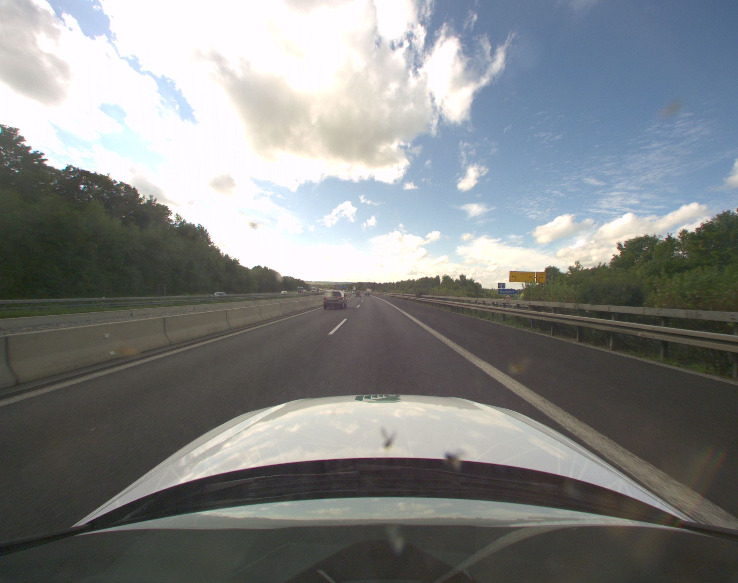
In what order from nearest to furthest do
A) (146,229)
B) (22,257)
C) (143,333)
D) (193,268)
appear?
(143,333) → (22,257) → (146,229) → (193,268)

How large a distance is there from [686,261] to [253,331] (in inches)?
2012

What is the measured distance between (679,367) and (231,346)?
10.8m

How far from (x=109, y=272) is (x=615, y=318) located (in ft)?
191

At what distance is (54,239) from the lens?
3349 centimetres

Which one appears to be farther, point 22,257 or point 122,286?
point 122,286

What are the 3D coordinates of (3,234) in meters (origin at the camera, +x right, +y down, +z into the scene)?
(-38.78, -5.77, 28.91)

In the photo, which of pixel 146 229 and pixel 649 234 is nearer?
pixel 649 234

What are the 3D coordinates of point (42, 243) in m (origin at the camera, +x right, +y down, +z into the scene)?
(-39.97, -5.51, 33.30)

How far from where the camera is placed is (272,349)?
24.5 ft

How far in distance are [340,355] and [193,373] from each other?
3013 millimetres

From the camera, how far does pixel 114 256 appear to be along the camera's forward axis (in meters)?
40.8

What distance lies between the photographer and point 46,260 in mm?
33054

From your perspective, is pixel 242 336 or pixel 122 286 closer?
pixel 242 336

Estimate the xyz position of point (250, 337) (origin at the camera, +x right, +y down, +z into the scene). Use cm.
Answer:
(-426, 162, 949)

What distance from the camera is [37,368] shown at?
5074 millimetres

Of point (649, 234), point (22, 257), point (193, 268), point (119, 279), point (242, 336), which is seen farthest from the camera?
point (193, 268)

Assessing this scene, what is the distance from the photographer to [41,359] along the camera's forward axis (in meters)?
5.24

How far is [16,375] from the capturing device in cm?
478

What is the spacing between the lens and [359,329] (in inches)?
449

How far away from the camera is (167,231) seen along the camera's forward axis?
6033 centimetres

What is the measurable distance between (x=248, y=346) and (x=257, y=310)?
7.54m

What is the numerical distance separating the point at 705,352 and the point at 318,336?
10.1 metres
